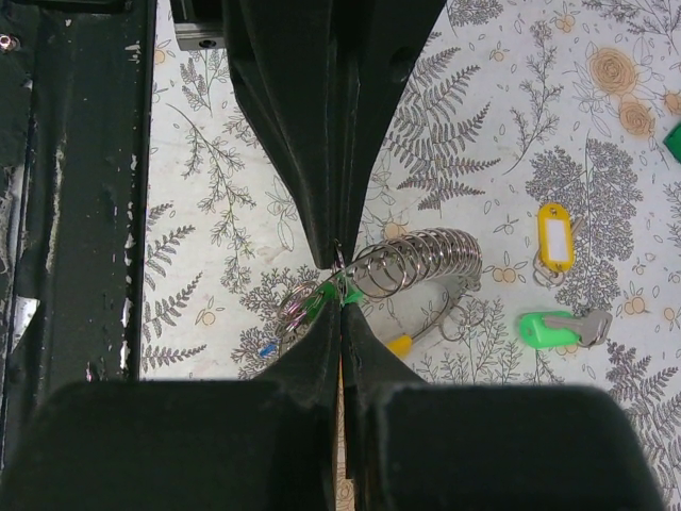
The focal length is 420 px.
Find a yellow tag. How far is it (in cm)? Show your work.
Position in the image: (557, 247)
Endpoints: (553, 203), (558, 272)
Span in the image = √((558 - 553)² + (272 - 203)²) = 69 px
True span ≈ 4.8 cm
Distance from the camera = focal length · true span / span in the image = 420 · 4.8 / 69 = 29.2 cm
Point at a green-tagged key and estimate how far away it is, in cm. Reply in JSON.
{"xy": [535, 332], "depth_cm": 25.7}
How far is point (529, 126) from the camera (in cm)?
29.4
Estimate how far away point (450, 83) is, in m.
0.29
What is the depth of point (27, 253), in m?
0.23
